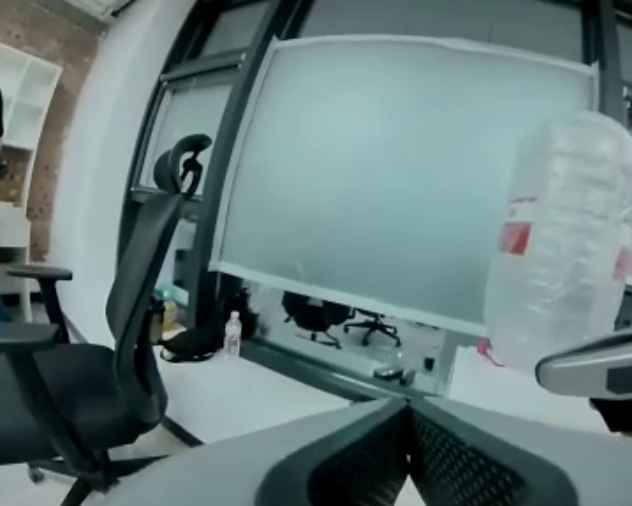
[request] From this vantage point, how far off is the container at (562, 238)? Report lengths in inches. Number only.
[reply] 10.9
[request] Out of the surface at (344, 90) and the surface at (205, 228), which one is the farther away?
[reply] surface at (205, 228)
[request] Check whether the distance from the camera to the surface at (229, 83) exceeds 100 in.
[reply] No
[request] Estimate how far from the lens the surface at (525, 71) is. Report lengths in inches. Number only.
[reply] 29.8
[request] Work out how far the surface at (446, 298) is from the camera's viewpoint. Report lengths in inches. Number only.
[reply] 35.7
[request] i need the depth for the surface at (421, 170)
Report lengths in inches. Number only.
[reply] 38.0
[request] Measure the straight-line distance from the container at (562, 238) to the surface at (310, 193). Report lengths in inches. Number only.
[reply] 40.5
